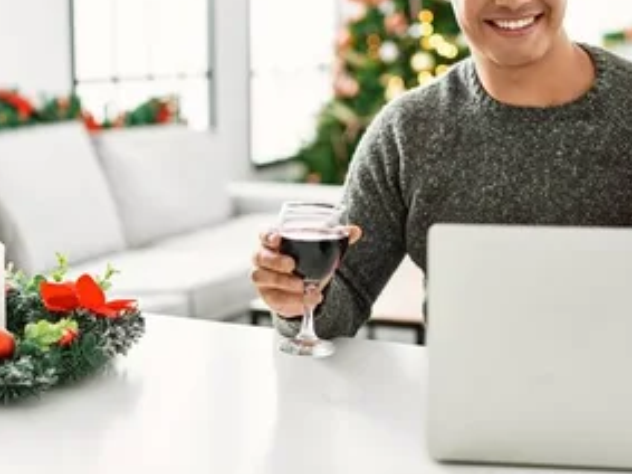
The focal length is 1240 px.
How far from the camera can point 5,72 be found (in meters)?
4.41

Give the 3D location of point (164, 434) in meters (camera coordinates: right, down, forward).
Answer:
(-0.15, 0.19, 1.23)

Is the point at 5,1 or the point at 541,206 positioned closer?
the point at 541,206

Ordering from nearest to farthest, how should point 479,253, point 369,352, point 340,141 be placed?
1. point 479,253
2. point 369,352
3. point 340,141

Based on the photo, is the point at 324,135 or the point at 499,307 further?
the point at 324,135

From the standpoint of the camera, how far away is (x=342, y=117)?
6213 millimetres

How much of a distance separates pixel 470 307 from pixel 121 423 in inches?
15.5

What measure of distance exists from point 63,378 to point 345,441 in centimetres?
37

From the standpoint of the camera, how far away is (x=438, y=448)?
113 cm

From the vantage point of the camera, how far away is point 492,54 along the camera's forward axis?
1.67 metres

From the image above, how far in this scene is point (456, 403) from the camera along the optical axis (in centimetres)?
111

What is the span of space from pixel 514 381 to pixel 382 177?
0.75m

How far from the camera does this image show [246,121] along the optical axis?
6.25m

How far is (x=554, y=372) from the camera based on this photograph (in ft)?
3.58

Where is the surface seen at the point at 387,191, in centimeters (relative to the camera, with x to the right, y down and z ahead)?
(10, -7, 182)

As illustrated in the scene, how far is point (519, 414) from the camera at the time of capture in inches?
43.5

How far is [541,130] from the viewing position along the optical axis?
5.70ft

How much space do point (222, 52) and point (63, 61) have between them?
1.33 m

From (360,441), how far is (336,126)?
201 inches

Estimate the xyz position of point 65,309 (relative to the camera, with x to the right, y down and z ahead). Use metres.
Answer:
(-0.30, 0.09, 1.51)

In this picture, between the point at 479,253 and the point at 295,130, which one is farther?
the point at 295,130

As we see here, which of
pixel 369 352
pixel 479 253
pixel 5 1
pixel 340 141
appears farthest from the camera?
pixel 340 141

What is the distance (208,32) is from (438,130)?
4.25 m
